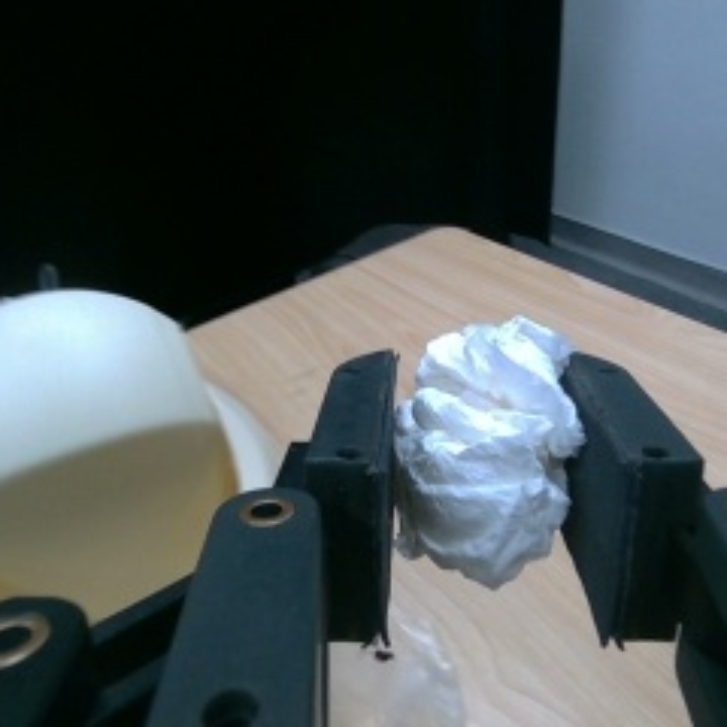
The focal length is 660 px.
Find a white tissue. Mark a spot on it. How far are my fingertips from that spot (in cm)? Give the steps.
Where the fingertips would meet: pixel (472, 401), depth ≈ 11.2 cm
White tissue: pixel (489, 431), depth ≈ 8.8 cm
Ahead = object depth - fingertip depth = 8.8 - 11.2 = -2.4 cm
Right of the fingertips ≈ 0.0 cm
Down from the fingertips ≈ 0.3 cm
Total distance = √(ahead² + right² + down²) = √((-2.4)² + 0.0² + 0.3²) = 2.4 cm
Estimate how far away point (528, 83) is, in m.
1.563
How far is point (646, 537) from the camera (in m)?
0.074
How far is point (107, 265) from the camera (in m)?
1.144
